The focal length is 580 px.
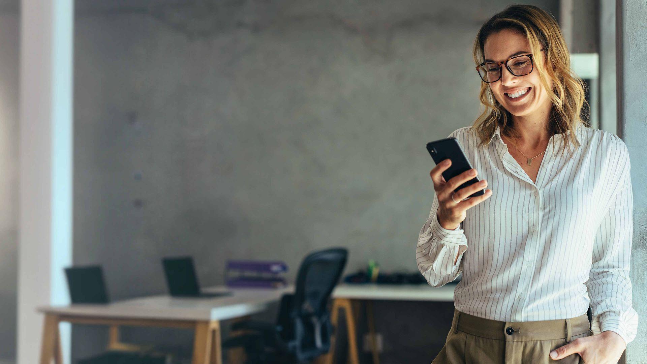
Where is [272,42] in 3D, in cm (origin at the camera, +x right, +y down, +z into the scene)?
(-47, -128, 534)

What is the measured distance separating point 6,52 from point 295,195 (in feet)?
10.1

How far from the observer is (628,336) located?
44.5 inches

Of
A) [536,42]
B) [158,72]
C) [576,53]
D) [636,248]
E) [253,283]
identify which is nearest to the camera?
[536,42]

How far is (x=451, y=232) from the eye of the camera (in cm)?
114

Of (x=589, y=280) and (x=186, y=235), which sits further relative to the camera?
(x=186, y=235)

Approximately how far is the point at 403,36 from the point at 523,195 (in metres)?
4.13

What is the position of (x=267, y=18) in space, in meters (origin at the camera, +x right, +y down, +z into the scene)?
(-0.52, -1.51, 5.36)

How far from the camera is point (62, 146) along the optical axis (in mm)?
4594

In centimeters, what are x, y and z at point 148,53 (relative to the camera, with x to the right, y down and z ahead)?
(-169, -124, 561)

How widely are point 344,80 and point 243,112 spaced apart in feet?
3.22

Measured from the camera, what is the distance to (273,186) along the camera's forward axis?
5246mm

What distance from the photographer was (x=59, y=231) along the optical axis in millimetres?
4523

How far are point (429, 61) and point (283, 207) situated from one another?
1805 mm

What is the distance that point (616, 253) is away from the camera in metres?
1.16

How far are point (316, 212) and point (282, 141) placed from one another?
2.37 ft

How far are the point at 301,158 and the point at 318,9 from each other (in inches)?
53.3

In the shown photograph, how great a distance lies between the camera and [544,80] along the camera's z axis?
45.0 inches

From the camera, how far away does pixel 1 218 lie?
215 inches

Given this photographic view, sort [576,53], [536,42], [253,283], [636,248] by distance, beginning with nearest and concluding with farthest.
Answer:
[536,42]
[636,248]
[576,53]
[253,283]

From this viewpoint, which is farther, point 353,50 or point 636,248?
point 353,50

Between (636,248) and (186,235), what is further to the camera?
(186,235)

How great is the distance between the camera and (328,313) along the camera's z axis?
399 cm
